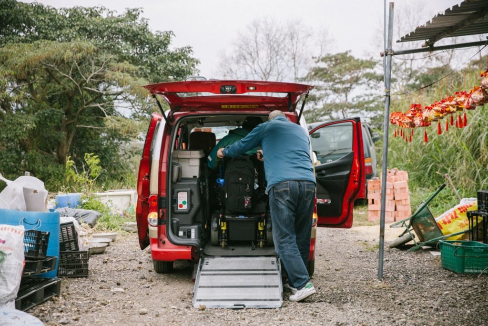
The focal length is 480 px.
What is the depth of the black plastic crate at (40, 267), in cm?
428.9
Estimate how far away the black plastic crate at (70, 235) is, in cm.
548.4
